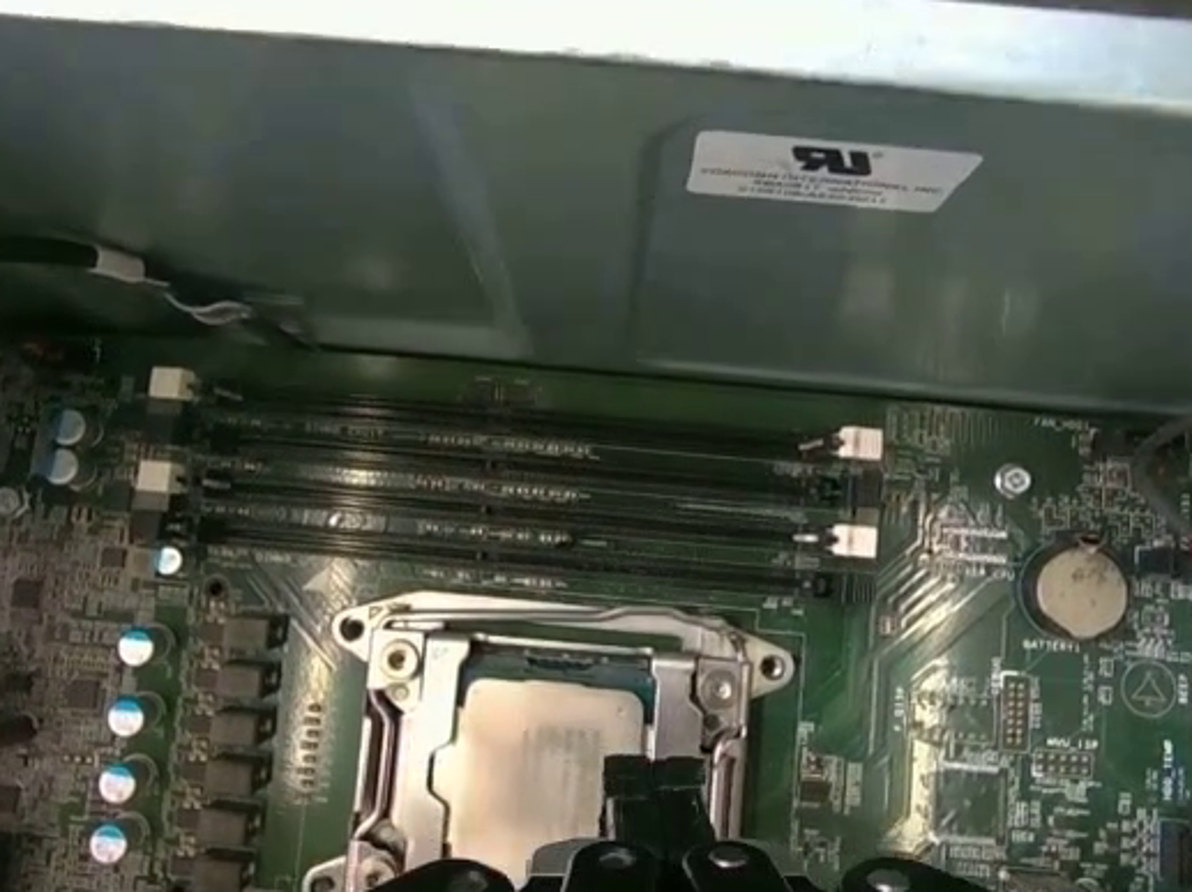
The camera depth at the coin battery is 19.9 cm.
The coin battery measures 2.3 cm across.
